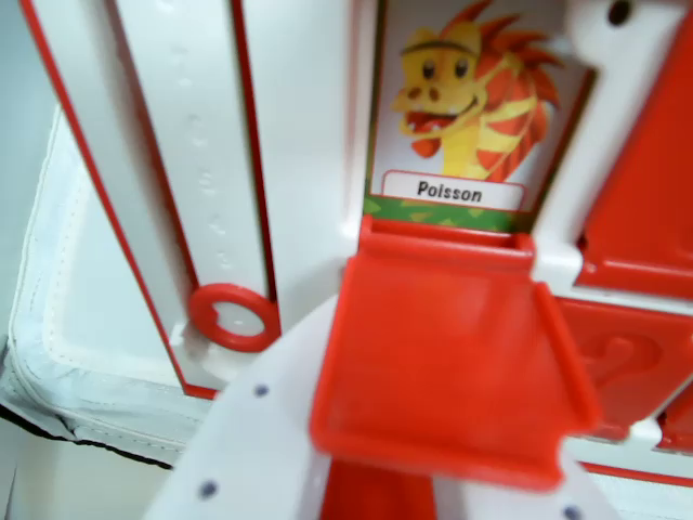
Between the card @ (466, 115) and point (51, 163), which is further from where the shot was taken? Reply in plain English.
That's point (51, 163).
Please compare point (46, 250) and point (579, 114) and say which is nearer to the camera. Reply in plain English.
point (579, 114)
Who's closer to the camera, point (624, 18) or point (59, 418)? Reply in plain English.
Point (624, 18), by the look of it.
